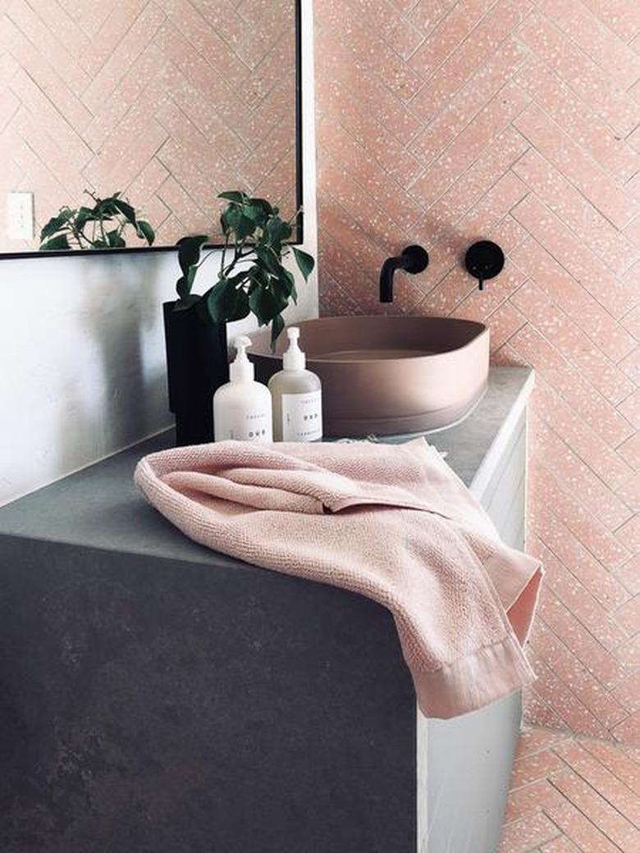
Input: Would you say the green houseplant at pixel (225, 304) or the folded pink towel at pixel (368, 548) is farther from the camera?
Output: green houseplant
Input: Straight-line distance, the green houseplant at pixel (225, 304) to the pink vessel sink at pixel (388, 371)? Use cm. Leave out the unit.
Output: 33
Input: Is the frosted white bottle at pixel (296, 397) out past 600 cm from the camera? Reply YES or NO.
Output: NO
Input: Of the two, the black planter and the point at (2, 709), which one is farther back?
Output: black planter
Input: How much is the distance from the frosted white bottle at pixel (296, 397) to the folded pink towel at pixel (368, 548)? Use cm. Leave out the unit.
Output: 50
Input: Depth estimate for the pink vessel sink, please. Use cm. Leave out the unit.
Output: 247
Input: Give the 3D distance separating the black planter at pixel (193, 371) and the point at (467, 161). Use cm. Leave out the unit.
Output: 105
